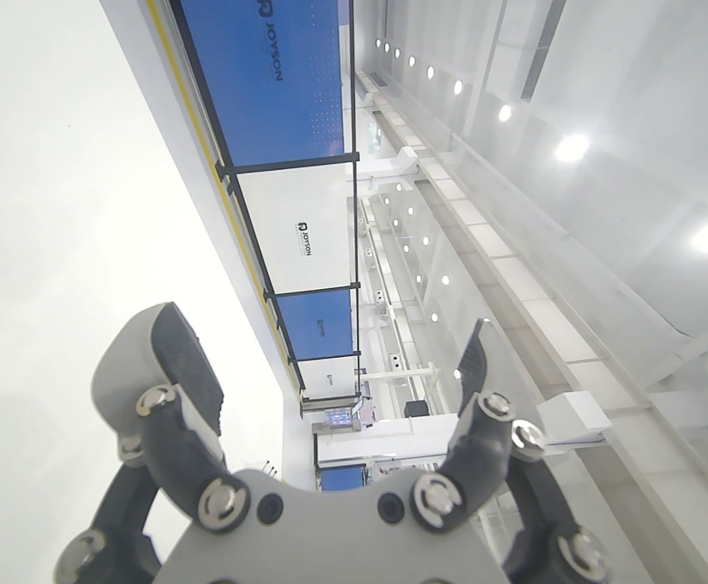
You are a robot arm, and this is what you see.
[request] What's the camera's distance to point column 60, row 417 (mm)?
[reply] 188 mm.
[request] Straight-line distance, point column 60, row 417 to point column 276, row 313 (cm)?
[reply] I get 271.6 cm.
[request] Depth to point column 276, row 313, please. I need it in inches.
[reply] Point column 276, row 313 sits about 111.8 in away.
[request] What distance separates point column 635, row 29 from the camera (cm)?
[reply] I'd say 233.9 cm.
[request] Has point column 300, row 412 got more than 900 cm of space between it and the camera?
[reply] no
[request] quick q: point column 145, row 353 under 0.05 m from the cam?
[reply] no
